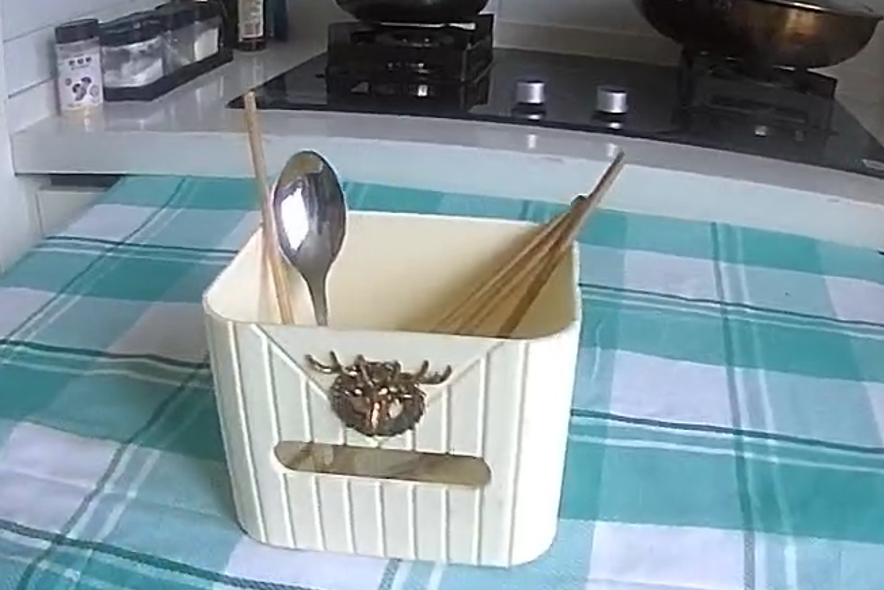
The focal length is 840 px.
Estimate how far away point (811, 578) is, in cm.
40.5
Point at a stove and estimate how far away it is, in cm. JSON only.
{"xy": [416, 72], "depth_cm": 94.3}
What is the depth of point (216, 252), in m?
0.66
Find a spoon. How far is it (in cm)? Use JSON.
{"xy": [311, 200], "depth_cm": 40.6}
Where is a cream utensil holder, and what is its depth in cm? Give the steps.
Pixel: (378, 433)
Opposite edges: (214, 374), (569, 397)
Apparent span = sqrt((569 - 214)^2 + (397 - 374)^2) = 356 px
True span ≈ 15.4 cm
Depth = focal length * true span / apparent span = 840 * 15.4 / 356 = 36.3 cm
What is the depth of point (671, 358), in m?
0.57
